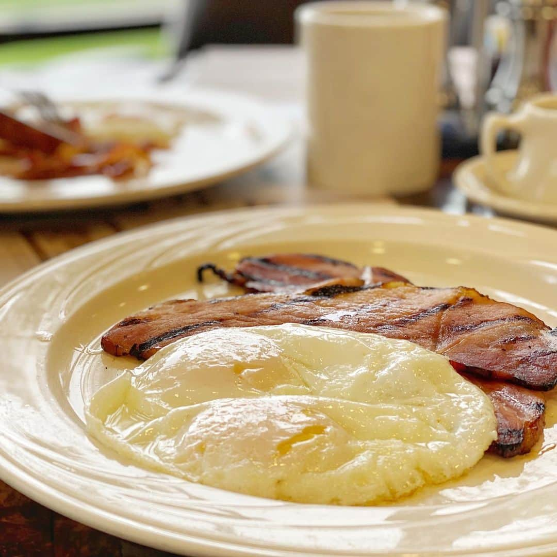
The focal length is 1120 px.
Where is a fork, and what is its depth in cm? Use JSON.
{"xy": [42, 105], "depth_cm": 75.1}
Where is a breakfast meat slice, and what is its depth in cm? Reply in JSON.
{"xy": [297, 273], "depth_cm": 50.2}
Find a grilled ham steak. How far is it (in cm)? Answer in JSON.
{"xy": [389, 315], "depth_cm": 44.1}
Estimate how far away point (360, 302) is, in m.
0.454
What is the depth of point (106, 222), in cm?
61.1
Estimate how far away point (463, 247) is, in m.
0.528
